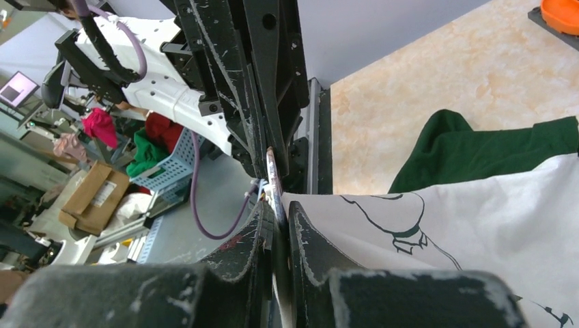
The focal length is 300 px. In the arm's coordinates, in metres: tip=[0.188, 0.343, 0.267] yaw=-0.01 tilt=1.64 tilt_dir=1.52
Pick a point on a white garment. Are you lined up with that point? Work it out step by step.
White garment: at (497, 223)
Going straight down, the gripper lands: below the image
Gap right in the image ≈ 0.105 m
Gap up in the image ≈ 0.076 m
Image right, in the arm's axes = (cos(yaw), sin(yaw)) = (cos(-0.01), sin(-0.01)) = (1.000, -0.010)
Image up, in the arm's axes = (-sin(yaw), cos(yaw)) = (0.010, 1.000)
Move = gap right × image right + gap up × image up = 0.105 × (1.000, -0.010) + 0.076 × (0.010, 1.000) = (0.106, 0.075) m
Target = tip + move = (0.188, 0.343) + (0.106, 0.075) = (0.294, 0.418) m
Distance to move = √(0.106² + 0.075²) = 0.130 m
Lined up (within 0.02 m)? 0.130 ≥ 0.02, so no
